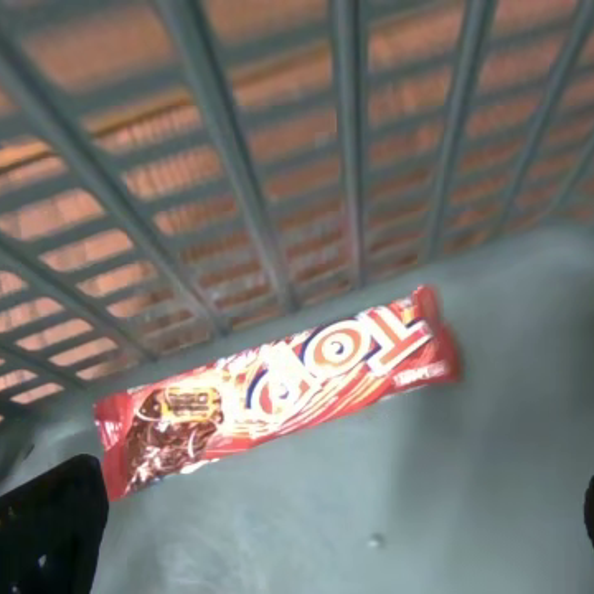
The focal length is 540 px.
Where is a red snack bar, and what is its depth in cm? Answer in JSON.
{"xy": [175, 423], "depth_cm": 24.6}
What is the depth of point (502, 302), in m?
0.275
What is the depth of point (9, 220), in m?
0.138
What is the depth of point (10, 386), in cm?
22.8
